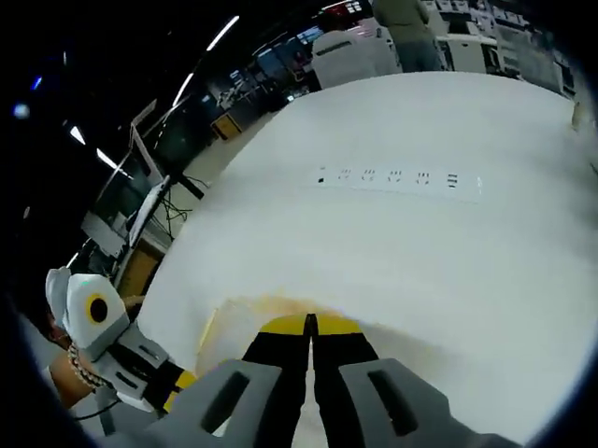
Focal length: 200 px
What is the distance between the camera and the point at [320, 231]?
27.1 cm

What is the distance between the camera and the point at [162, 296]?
41.5 cm

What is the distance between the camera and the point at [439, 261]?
16.6 cm

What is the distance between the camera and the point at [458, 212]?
18.0 cm

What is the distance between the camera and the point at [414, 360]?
12.6 cm

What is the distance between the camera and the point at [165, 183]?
52.1 cm

